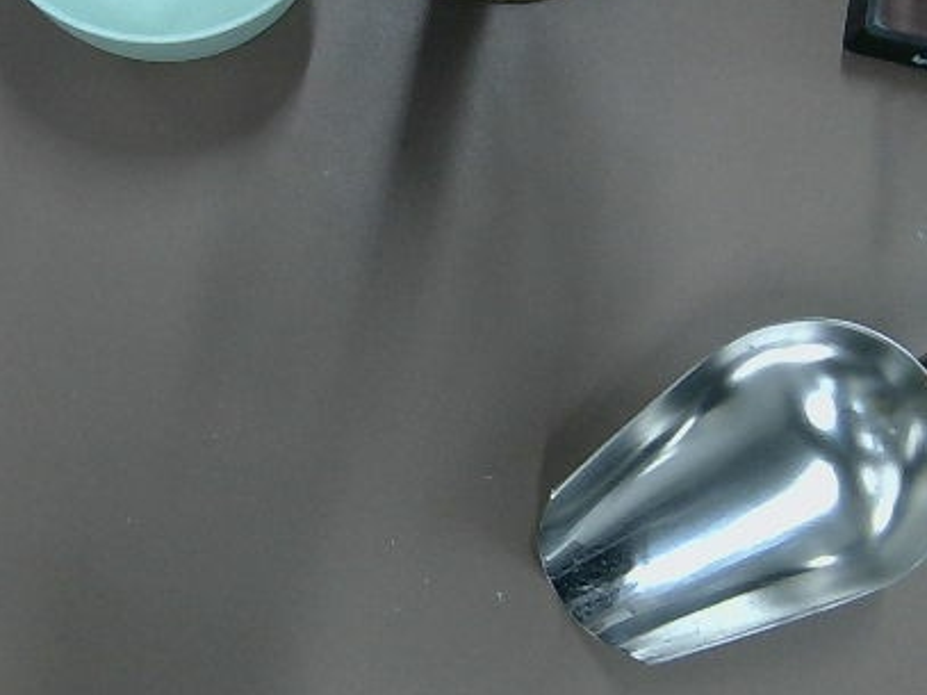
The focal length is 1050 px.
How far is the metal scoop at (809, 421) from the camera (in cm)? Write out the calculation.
Real size ≈ 9.6 cm
Endpoints: (776, 326), (868, 591)
Size in the image = sqrt((868 - 776)^2 + (591 - 326)^2) = 281 px
Distance from the camera = focal length * real size / size in the image = 1050 * 9.6 / 281 = 35.9 cm
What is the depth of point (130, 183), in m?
0.42
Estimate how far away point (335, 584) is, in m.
0.39
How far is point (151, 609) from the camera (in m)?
0.38
